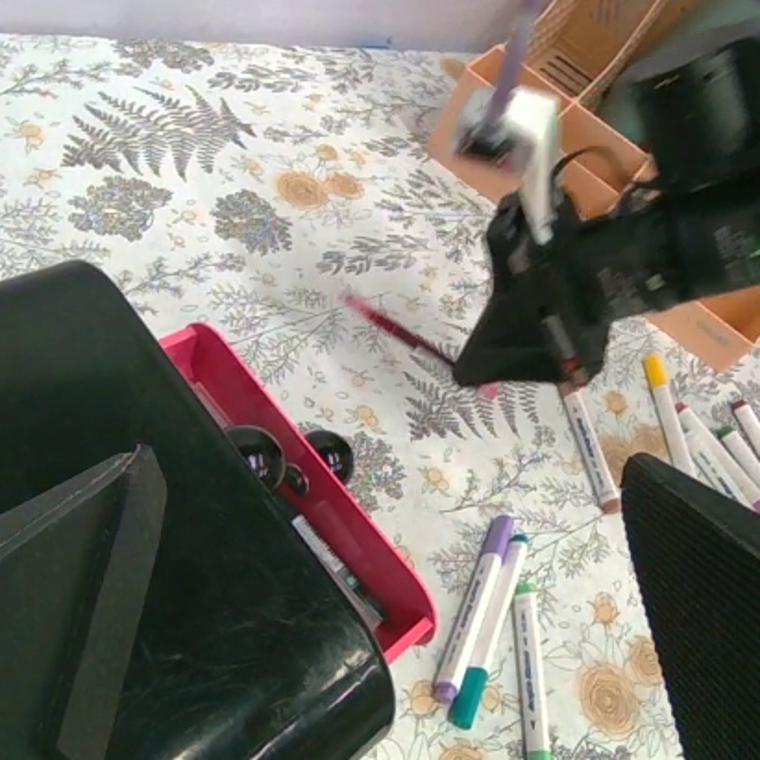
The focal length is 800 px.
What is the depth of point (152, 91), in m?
0.616
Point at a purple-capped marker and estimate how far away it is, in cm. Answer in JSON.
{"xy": [500, 533], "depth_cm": 48.6}
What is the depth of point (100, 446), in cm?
23.4
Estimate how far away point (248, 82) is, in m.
0.669
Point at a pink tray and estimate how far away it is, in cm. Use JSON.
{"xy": [211, 367], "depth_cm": 37.2}
